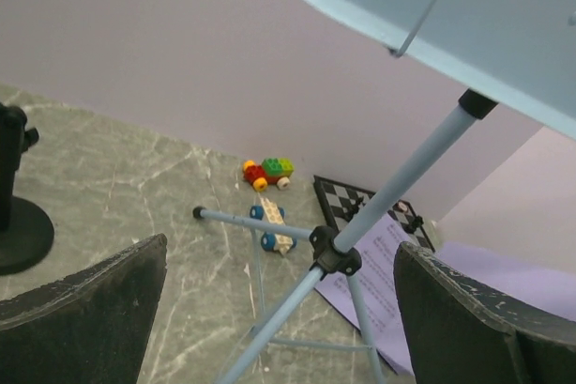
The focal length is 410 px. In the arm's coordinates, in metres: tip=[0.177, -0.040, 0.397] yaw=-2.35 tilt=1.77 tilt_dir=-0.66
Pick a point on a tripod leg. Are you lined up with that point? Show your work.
Tripod leg: pixel (271, 327)
Where the gripper would land if lowered straight down: below the picture
Error right in the picture ≈ 0.103 m
Error up in the picture ≈ 0.126 m
Picture right, in the arm's axes = (cos(yaw), sin(yaw)) = (cos(-2.35), sin(-2.35)) = (-0.703, -0.711)
Picture up, in the arm's axes = (-sin(yaw), cos(yaw)) = (0.711, -0.703)
Move = error right × picture right + error up × picture up = 0.103 × (-0.703, -0.711) + 0.126 × (0.711, -0.703) = (0.017, -0.162) m
Target = tip + move = (0.177, -0.040) + (0.017, -0.162) = (0.194, -0.202) m
Distance to move = √(0.017² + (-0.162)²) = 0.163 m
Lined up (within 0.02 m)? 0.163 ≥ 0.02, so no
